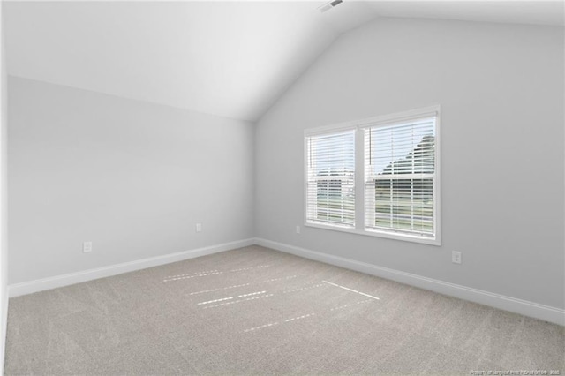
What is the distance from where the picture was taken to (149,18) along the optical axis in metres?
2.85

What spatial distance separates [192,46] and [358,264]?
11.0 feet

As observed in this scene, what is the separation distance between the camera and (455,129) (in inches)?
115

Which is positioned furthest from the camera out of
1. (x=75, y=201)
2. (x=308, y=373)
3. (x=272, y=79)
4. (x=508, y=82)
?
(x=272, y=79)

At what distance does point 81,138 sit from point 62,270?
1.53 meters

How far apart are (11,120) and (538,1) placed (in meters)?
4.73

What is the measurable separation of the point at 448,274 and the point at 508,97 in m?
1.78

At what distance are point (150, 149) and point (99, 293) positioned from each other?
6.20ft

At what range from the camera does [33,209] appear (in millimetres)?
3062

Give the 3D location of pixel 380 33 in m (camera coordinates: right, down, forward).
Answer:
(1.19, -1.88, 3.50)

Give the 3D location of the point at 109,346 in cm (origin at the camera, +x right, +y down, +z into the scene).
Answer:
(-124, 114, 206)

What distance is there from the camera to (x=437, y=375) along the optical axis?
1758mm

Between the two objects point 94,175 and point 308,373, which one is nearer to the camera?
point 308,373

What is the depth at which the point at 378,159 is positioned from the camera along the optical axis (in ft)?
11.8

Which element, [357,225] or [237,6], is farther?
[357,225]

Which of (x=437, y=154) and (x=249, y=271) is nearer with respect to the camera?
(x=437, y=154)

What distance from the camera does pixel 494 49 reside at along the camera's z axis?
266 cm

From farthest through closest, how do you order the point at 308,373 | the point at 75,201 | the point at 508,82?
the point at 75,201 → the point at 508,82 → the point at 308,373

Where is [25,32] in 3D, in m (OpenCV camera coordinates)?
(-2.36, -1.43, 2.63)

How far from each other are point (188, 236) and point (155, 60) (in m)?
2.44

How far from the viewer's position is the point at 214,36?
3.28 m

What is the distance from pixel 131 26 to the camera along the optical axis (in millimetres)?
2873

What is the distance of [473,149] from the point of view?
9.19 feet
